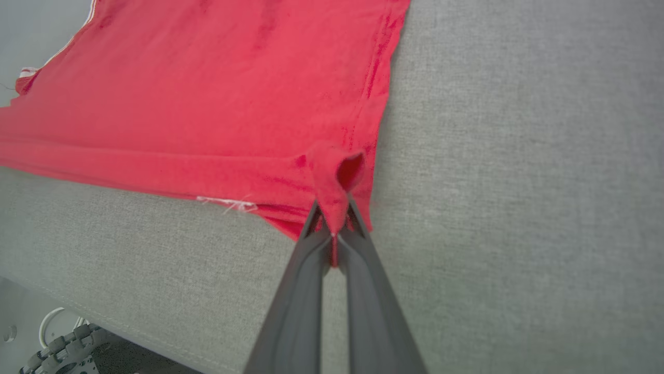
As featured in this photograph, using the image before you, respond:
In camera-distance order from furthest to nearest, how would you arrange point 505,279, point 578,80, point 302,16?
point 302,16 → point 578,80 → point 505,279

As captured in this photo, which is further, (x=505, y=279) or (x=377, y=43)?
(x=377, y=43)

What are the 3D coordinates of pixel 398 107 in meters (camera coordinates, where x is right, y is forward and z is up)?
(0.045, 0.168, 0.052)

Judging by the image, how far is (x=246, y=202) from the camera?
0.169m

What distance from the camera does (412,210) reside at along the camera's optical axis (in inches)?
5.88

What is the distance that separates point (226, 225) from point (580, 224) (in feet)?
0.683

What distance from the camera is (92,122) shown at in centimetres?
22.6

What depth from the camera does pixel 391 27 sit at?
0.614 ft

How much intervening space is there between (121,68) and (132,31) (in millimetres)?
52

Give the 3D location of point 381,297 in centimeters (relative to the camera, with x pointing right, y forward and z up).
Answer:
(1.2, 6.2, -2.8)

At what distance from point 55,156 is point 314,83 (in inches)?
9.66

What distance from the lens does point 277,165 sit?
0.526ft

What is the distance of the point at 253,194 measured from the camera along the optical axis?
0.164m

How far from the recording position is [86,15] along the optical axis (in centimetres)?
32.6

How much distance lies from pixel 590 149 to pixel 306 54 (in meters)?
0.194

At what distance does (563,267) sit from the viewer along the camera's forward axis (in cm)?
12.6

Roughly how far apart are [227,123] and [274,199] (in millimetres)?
77

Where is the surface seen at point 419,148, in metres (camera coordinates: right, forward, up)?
(0.055, 0.157, 0.023)

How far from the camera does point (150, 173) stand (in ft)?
0.626

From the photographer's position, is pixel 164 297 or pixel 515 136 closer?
pixel 515 136

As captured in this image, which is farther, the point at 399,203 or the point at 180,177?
the point at 180,177

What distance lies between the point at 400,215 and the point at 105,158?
0.779 feet

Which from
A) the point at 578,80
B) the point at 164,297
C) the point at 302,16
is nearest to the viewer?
the point at 578,80
